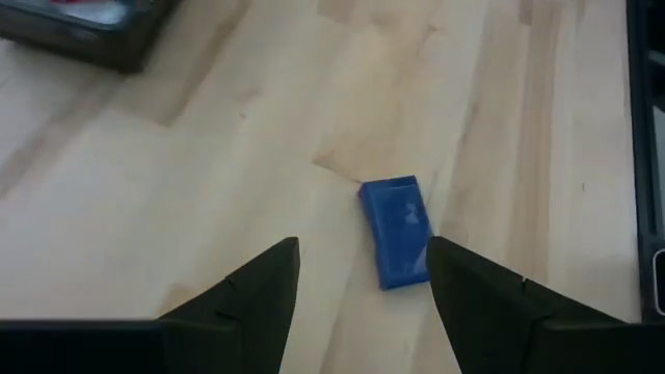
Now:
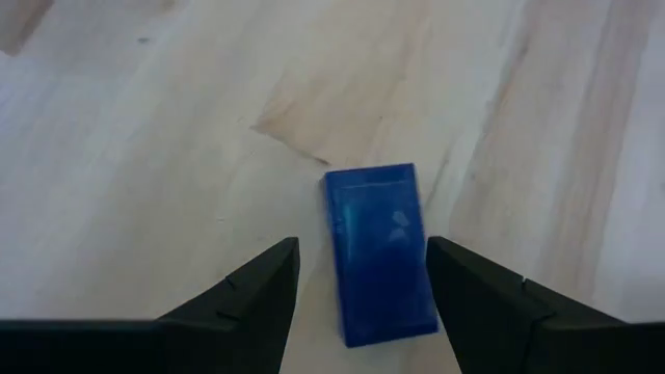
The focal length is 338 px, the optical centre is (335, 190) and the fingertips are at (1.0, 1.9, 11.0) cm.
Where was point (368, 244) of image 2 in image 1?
[393, 226]
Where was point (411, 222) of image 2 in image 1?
[419, 211]
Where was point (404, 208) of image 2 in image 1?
[414, 202]
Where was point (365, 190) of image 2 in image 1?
[387, 192]
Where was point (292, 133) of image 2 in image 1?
[337, 164]
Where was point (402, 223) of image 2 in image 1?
[414, 211]
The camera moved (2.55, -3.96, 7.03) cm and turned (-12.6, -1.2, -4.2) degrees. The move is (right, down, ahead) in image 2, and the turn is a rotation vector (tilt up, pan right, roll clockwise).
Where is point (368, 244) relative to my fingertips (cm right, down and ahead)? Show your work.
Same point in image 1: (393, 226)
Lens distortion: small
With the camera's turn undone = (393, 226) rotated by (12.6, 1.2, 4.2) degrees = (400, 156)
Shift in y = 156 − 244 = -88 px
Pixels from centre = 156 − 190 = -34 px
Depth = (focal length × move down − pixels from centre × move ahead) ÷ shift = (338 × (-3.96) − (-34) × 7.03) ÷ (-88) = (-1338.48 − (-239.02)) ÷ (-88) = -1099.46 ÷ (-88) = 12.5 cm
Right of the camera = (x − centre x) × depth ÷ focal length = (368 − 335) × 12.5 ÷ 338 = 1.2 cm
Down from the camera = (y − centre y) × depth ÷ focal length = (244 − 190) × 12.5 ÷ 338 = 2.0 cm
From the fingertips = (right, down, depth) − fingertips = (1.2, 2.0, 12.5) − (1.0, 1.9, 11.0) = (0.2, 0.1, 1.5) cm
Is that point where the fingertips would close? maybe
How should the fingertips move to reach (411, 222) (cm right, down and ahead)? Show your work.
Same point in image 1: (419, 211)
Lens distortion: small
With the camera's turn undone = (419, 211) rotated by (12.6, 1.2, 4.2) degrees = (428, 143)
Shift in y = 143 − 222 = -79 px
Pixels from centre = 143 − 190 = -47 px
Depth = (focal length × move down − pixels from centre × move ahead) ÷ shift = (338 × (-3.96) − (-47) × 7.03) ÷ (-79) = (-1338.48 − (-330.41)) ÷ (-79) = -1008.07 ÷ (-79) = 12.8 cm
Right of the camera = (x − centre x) × depth ÷ focal length = (411 − 335) × 12.8 ÷ 338 = 2.9 cm
Down from the camera = (y − centre y) × depth ÷ focal length = (222 − 190) × 12.8 ÷ 338 = 1.2 cm
From the fingertips = (right, down, depth) − fingertips = (2.9, 1.2, 12.8) − (1.0, 1.9, 11.0) = (1.9, -0.7, 1.8) cm
Is that point where the fingertips would close? no
